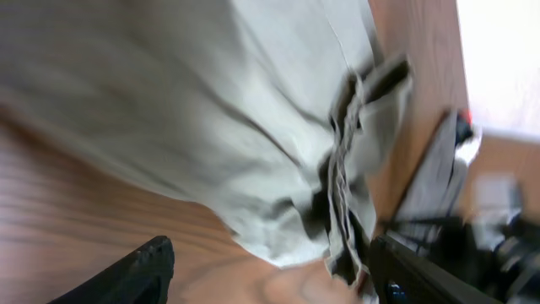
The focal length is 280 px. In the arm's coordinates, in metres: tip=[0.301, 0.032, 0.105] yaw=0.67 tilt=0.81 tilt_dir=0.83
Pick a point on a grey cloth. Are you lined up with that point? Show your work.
Grey cloth: pixel (179, 89)
Spot straight below the gripper: (135, 159)
Gap right in the image ≈ 0.034 m
Gap up in the image ≈ 0.041 m
Image right, in the arm's axes = (cos(yaw), sin(yaw)) = (cos(0.67), sin(0.67)) = (0.784, 0.621)
Image up, in the arm's axes = (-sin(yaw), cos(yaw)) = (-0.621, 0.784)
Move = gap right * image right + gap up * image up = 0.034 * (0.784, 0.621) + 0.041 * (-0.621, 0.784) = (0.001, 0.053) m
Goal = tip + move = (0.301, 0.032) + (0.001, 0.053) = (0.302, 0.085) m
Distance to move = sqrt(0.001^2 + 0.053^2) = 0.053 m
Lined up (within 0.02 m)? 0.053 >= 0.02, so no
